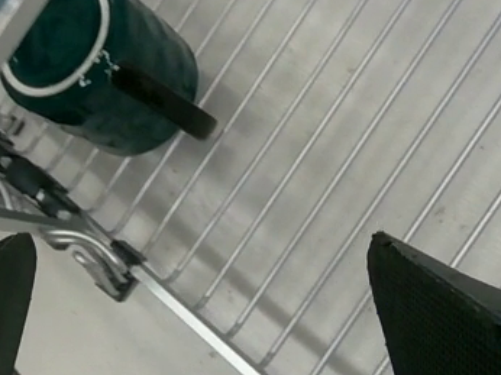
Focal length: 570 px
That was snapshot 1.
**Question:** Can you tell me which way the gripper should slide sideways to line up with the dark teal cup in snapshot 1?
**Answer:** left

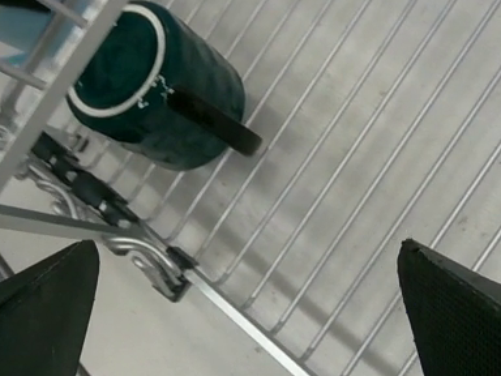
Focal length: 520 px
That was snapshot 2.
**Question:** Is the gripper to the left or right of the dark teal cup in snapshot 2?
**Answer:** right

